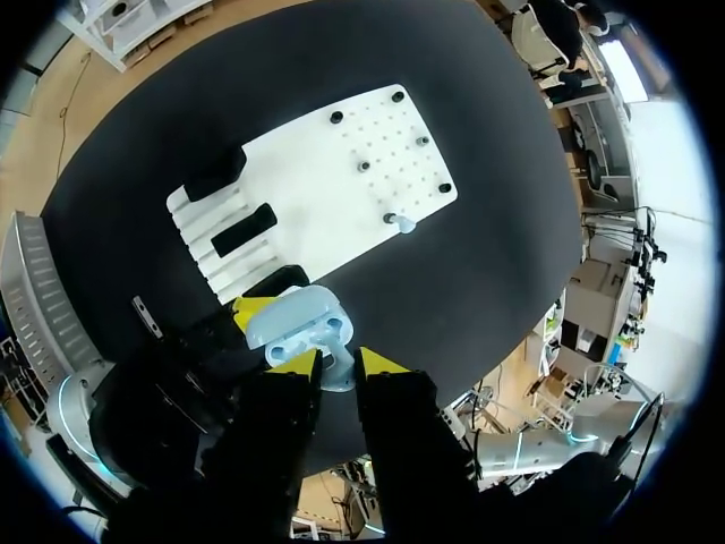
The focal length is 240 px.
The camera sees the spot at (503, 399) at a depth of 1.44 metres.
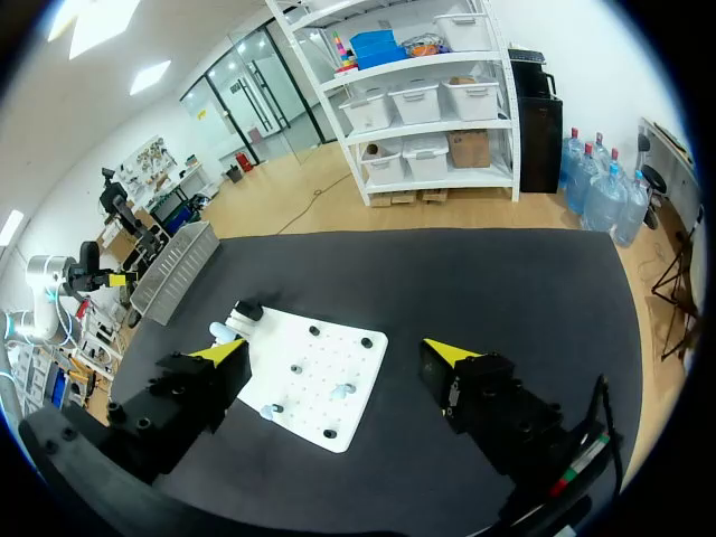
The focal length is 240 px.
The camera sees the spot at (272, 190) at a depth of 2.81 metres.
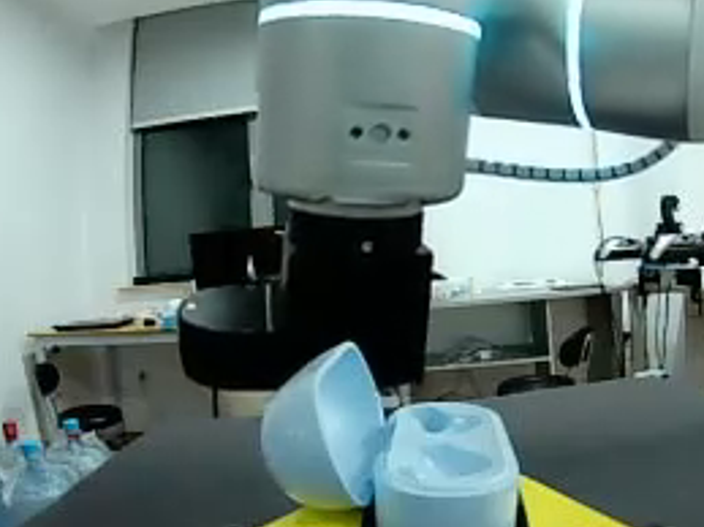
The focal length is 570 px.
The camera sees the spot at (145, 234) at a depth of 3.18 metres.
